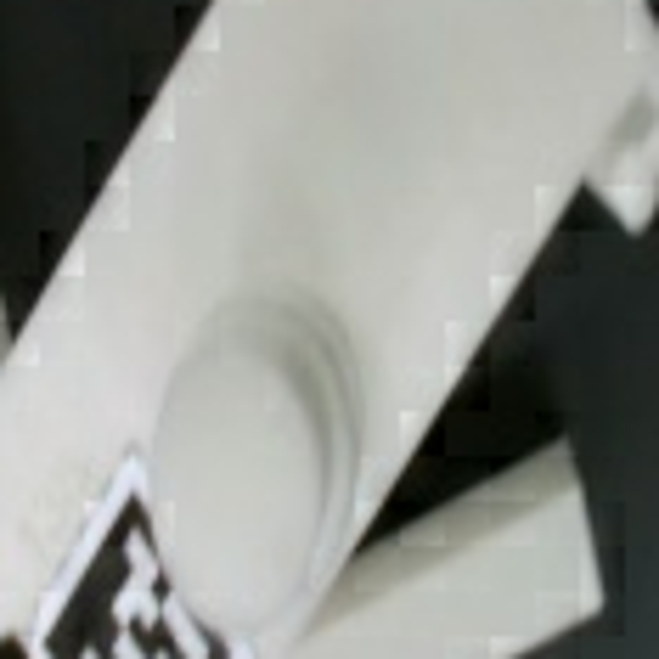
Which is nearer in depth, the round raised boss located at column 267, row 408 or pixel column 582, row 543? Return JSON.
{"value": "round raised boss located at column 267, row 408"}
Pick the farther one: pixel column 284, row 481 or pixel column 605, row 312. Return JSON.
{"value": "pixel column 605, row 312"}
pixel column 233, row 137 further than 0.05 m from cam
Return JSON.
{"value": true}
